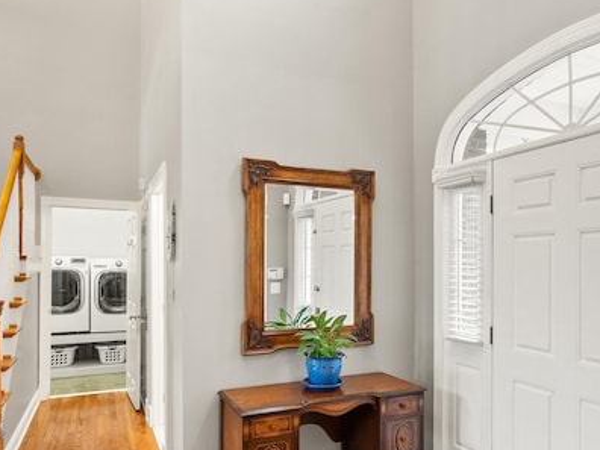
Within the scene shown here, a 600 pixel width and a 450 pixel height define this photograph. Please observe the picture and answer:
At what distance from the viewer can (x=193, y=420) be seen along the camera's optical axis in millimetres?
2747

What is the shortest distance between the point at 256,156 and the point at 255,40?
74 cm

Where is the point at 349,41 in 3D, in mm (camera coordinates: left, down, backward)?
(-343, -1258, -3384)

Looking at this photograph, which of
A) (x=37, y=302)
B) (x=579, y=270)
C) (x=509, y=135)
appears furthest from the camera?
(x=37, y=302)

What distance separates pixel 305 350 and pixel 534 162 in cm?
167

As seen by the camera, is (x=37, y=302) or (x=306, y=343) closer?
(x=306, y=343)

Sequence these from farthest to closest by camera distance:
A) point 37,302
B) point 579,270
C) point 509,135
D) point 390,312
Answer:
point 37,302, point 390,312, point 509,135, point 579,270

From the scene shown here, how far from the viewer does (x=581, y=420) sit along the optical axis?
2244 millimetres

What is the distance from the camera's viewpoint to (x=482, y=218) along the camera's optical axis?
9.54 ft

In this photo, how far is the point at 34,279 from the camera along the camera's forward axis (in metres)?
4.78

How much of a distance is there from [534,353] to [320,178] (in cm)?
164

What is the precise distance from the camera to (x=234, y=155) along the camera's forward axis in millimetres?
2982

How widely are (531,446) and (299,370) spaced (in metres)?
1.40

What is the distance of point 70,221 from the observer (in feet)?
22.6

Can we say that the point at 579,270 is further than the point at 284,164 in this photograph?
No

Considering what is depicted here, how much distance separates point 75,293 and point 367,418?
5.24 m

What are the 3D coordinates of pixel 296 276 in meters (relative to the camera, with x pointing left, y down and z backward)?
(0.02, 0.34, -3.11)

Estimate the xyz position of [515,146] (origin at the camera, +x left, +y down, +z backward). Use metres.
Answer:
(-1.22, -0.44, -2.70)

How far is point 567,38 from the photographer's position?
242 centimetres

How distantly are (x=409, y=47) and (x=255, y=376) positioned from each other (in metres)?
2.56

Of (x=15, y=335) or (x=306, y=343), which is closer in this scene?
(x=306, y=343)

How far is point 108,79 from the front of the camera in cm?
528

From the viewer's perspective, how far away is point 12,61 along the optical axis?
16.3ft
